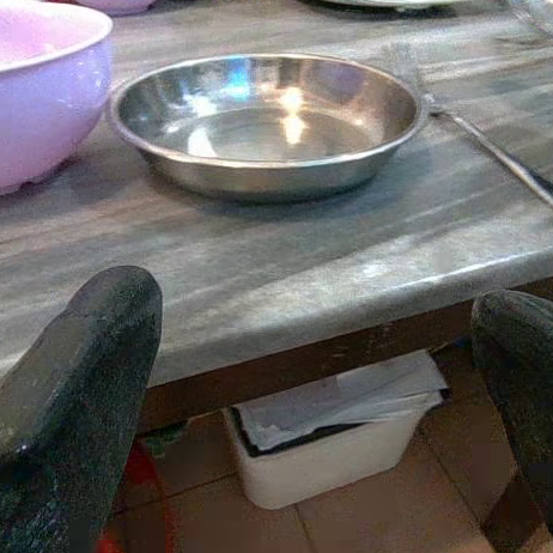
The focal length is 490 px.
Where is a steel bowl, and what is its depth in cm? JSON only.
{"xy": [241, 127], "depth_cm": 26.9}
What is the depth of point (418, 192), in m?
0.233
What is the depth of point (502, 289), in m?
0.200
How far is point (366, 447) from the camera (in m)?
0.798
